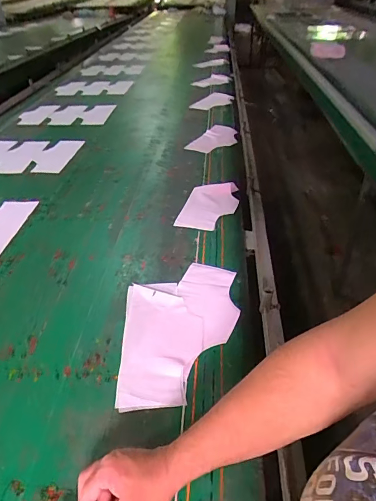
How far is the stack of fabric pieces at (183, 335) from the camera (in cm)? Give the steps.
Endpoints: (185, 273), (184, 405)
Physical size ≈ 26.4 cm
Apparent size = √((185 - 184)² + (405 - 273)²) = 132 px
Focal length ≈ 380 px
Distance from the camera = focal length · physical size / apparent size = 380 · 26.4 / 132 = 76.0 cm
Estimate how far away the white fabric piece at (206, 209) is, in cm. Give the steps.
Endpoints: (173, 225), (236, 187)
Physical size ≈ 21.6 cm
Apparent size = √((236 - 173)² + (225 - 187)²) = 74 px
Distance from the camera = focal length · physical size / apparent size = 380 · 21.6 / 74 = 110.9 cm
